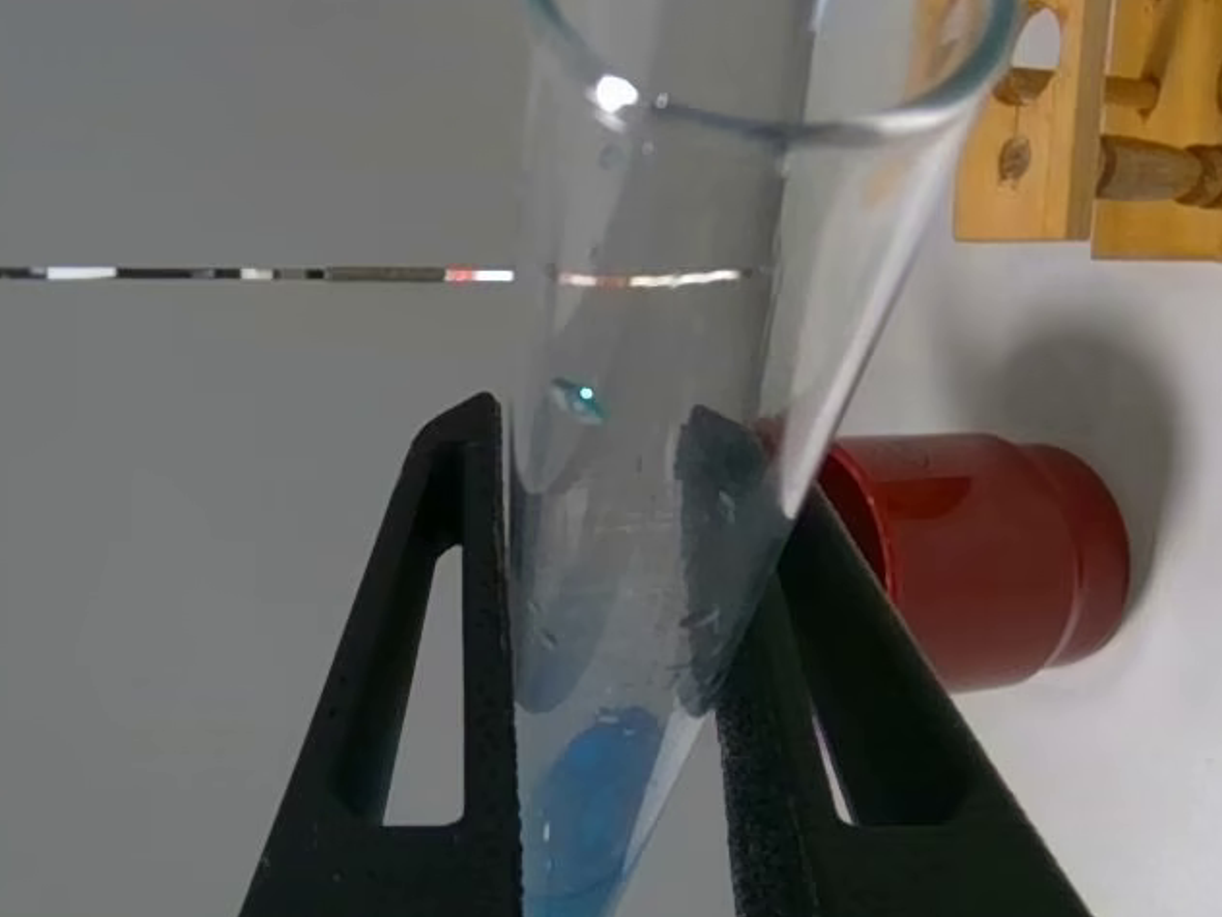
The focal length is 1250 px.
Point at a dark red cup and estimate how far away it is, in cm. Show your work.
Pixel: (979, 517)
Opposite edges: (931, 436), (1071, 661)
Size in the image = sqrt((1071 - 931)^2 + (661 - 436)^2) = 265 px
Physical size ≈ 7.8 cm
Distance = focal length * physical size / size in the image = 1250 * 7.8 / 265 = 36.8 cm
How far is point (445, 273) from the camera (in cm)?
46.1
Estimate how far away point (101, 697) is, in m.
0.447
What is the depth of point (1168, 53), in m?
0.324
